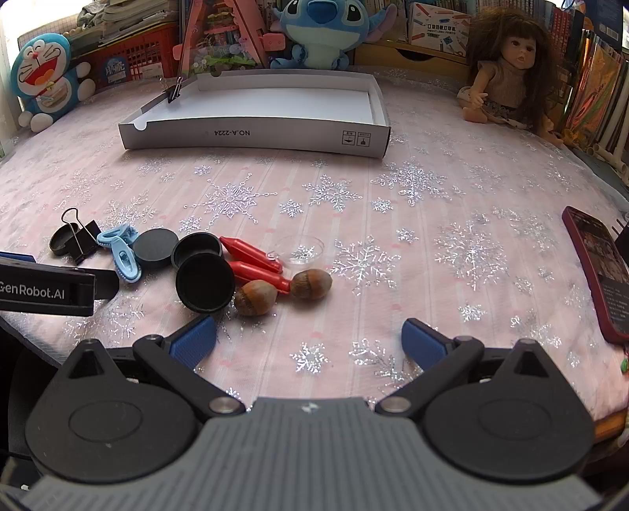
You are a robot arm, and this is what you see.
Suppose the picture is spun 180°: on which side of the brown wooden ball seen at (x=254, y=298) does the black binder clip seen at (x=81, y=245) land, right or left?
Options: left | right

right

To crop this photo so the brown wooden ball stays in but the black binder clip is cut off, which side should I trim from, left or right?
Options: right | left

left

To put the black disc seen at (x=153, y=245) dead centre, is aiming the camera a bit more to the right the correct fix?
Options: no | yes

no

